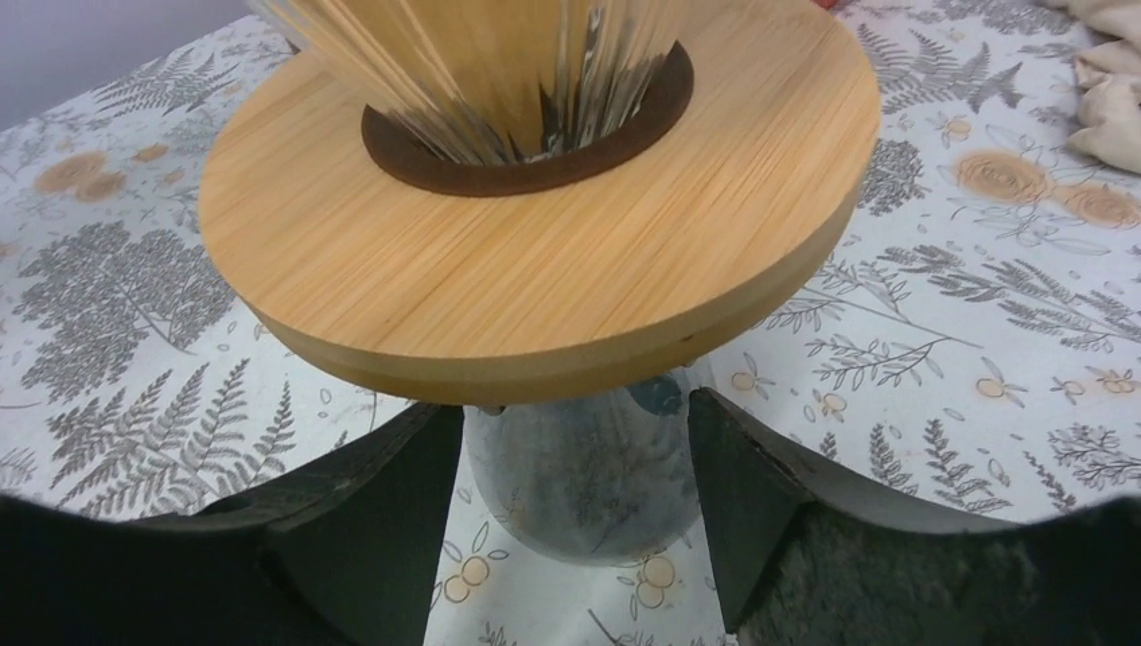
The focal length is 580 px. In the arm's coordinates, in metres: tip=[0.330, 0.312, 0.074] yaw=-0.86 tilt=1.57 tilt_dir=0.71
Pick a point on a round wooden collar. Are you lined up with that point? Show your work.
Round wooden collar: at (536, 296)
Where the gripper would land, going straight down: (572, 401)
Offset right in the image ≈ 0.006 m (as if seen from straight overhead; perspective puts the point's pixel left of the landing spot)
Offset up in the image ≈ -0.031 m (as if seen from straight overhead; perspective puts the point's pixel above the landing spot)
Image right, in the arm's axes = (cos(yaw), sin(yaw)) = (cos(-0.86), sin(-0.86)) = (0.652, -0.758)
Image up, in the arm's axes = (-sin(yaw), cos(yaw)) = (0.758, 0.652)
Move = offset right * image right + offset up * image up = 0.006 * (0.652, -0.758) + (-0.031) * (0.758, 0.652) = (-0.020, -0.025) m
New position = tip + move = (0.330, 0.312) + (-0.020, -0.025) = (0.310, 0.287) m
Distance to move = sqrt((-0.020)^2 + (-0.025)^2) = 0.032 m
Lined up (within 0.02 m)? 0.032 >= 0.02, so no
